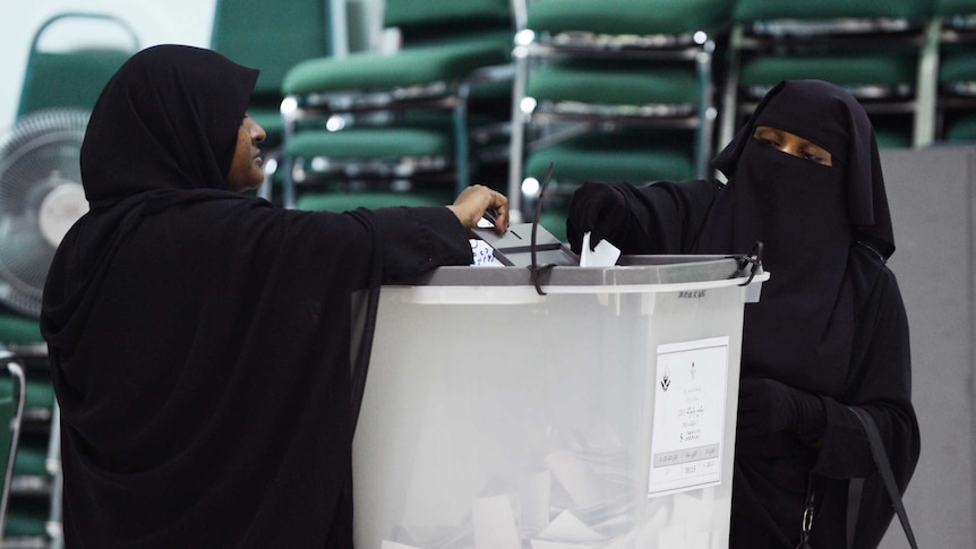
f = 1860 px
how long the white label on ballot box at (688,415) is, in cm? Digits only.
28.2
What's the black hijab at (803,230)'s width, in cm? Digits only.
40.8
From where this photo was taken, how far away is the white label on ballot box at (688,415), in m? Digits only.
3.424
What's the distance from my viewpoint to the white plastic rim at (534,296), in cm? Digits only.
333.0
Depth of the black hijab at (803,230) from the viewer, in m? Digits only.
4.020
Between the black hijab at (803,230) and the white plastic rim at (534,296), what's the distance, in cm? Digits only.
92.3
